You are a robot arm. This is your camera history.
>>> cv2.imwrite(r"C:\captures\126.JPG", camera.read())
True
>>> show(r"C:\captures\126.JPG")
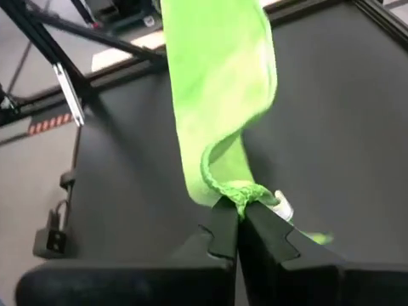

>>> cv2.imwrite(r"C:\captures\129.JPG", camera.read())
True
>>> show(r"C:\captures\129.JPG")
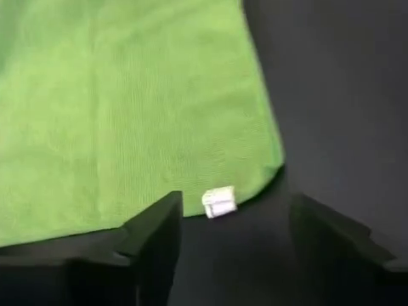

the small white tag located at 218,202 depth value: 0.199 m.
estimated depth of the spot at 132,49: 0.279 m.
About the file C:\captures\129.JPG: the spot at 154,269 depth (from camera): 0.071 m.
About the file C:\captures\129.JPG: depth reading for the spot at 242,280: 0.182 m.
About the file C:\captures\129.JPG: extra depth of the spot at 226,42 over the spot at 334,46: 0.035 m.
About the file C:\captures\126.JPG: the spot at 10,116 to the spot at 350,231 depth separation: 0.415 m.
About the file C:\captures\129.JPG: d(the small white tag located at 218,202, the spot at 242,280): 0.054 m.
